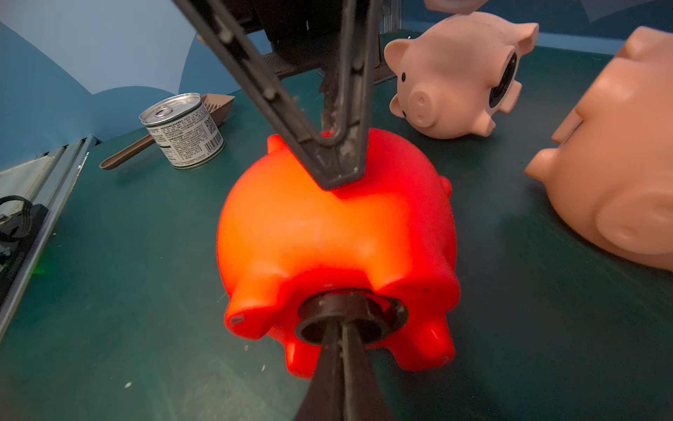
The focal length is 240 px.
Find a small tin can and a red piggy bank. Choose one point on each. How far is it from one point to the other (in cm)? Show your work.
Small tin can: at (178, 121), depth ~ 28.4 cm
Red piggy bank: at (305, 240), depth ~ 8.0 cm
Offset in the image plane ~ 20.4 cm
Depth offset = 28.4 - 8.0 = 20.4 cm
Distance = sqrt(offset in the image plane**2 + depth offset**2) = sqrt(20.4**2 + 20.4**2) = 28.8 cm
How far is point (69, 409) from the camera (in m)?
0.140
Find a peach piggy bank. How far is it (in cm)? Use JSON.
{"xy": [454, 67], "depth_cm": 21.0}
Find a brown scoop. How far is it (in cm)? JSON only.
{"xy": [117, 158], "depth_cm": 32.5}
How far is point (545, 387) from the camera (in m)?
0.114
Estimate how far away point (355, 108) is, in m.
0.071
